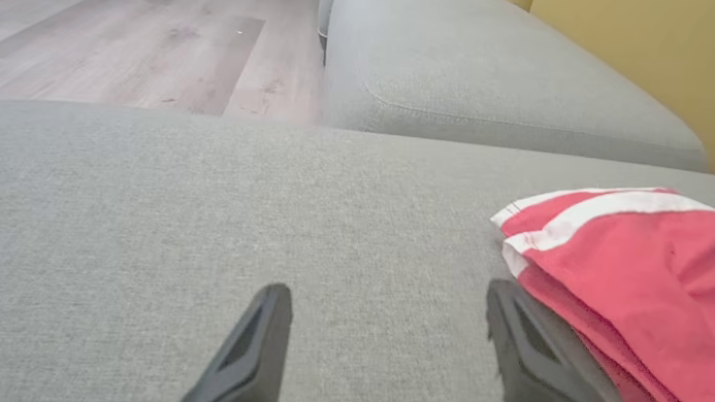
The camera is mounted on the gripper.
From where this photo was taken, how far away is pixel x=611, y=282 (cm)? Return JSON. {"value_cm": 23.9}
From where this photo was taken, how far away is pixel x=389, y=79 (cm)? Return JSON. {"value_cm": 72.6}
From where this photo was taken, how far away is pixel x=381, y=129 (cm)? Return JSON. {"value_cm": 68.9}
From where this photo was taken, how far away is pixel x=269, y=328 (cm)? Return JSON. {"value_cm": 9.0}
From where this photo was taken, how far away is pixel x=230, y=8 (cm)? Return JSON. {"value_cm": 248.8}
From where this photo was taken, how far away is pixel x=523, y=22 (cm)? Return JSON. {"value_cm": 120.1}
